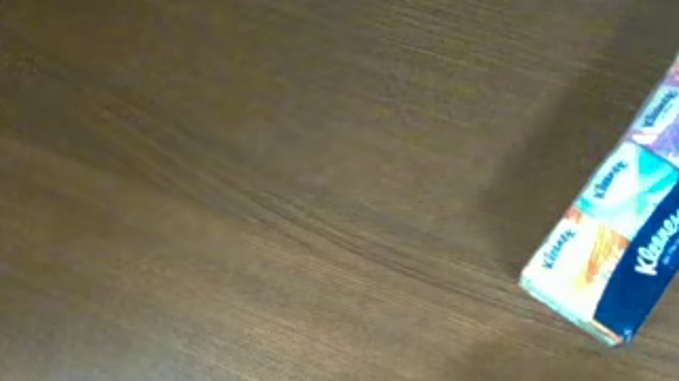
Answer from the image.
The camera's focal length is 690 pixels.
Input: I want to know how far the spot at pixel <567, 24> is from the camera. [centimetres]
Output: 50.8
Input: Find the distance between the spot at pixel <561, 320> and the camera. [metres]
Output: 0.445
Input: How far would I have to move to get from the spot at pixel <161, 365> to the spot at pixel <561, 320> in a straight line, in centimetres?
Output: 28.2
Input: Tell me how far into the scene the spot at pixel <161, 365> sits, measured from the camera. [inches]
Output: 19.4
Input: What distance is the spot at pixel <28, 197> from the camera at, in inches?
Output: 22.0
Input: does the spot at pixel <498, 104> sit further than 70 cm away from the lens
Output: No
